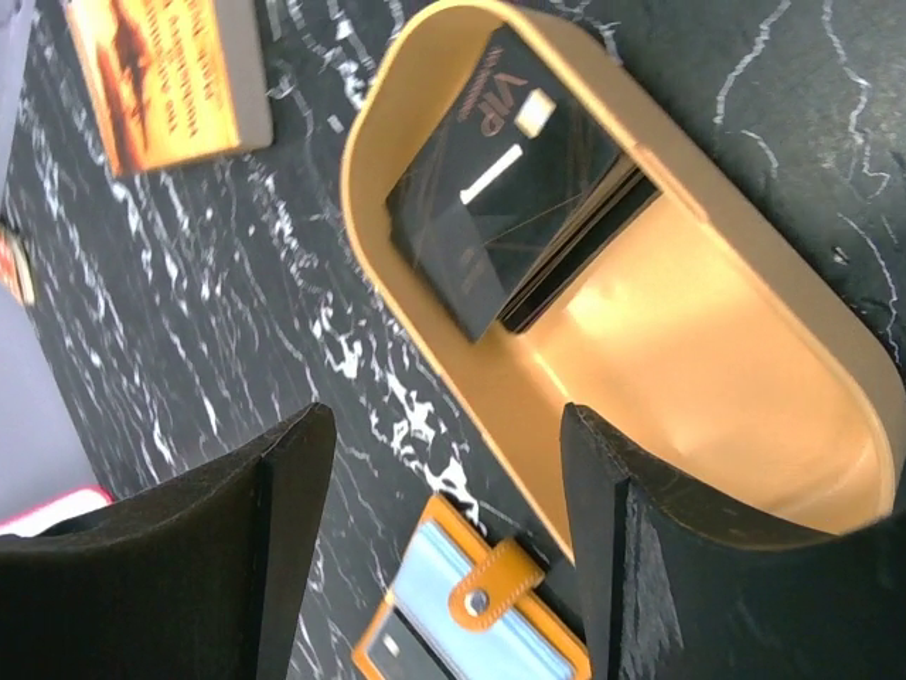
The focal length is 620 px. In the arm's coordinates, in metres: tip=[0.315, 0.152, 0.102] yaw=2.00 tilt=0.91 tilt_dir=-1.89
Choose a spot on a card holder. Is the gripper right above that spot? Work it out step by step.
Card holder: at (463, 624)
Where the gripper would land: (620, 341)
Error right in the picture ≈ -0.041 m
Error up in the picture ≈ -0.122 m
Picture right, in the arm's axes = (cos(yaw), sin(yaw)) = (cos(2.00), sin(2.00)) = (-0.416, 0.909)
Picture up, in the arm's axes = (-sin(yaw), cos(yaw)) = (-0.909, -0.416)
Move = error right * picture right + error up * picture up = -0.041 * (-0.416, 0.909) + (-0.122) * (-0.909, -0.416) = (0.128, 0.013) m
Target = tip + move = (0.315, 0.152) + (0.128, 0.013) = (0.443, 0.165) m
Length of the move = sqrt(0.128^2 + 0.013^2) = 0.129 m
Lined up (within 0.02 m)? 0.129 >= 0.02, so no
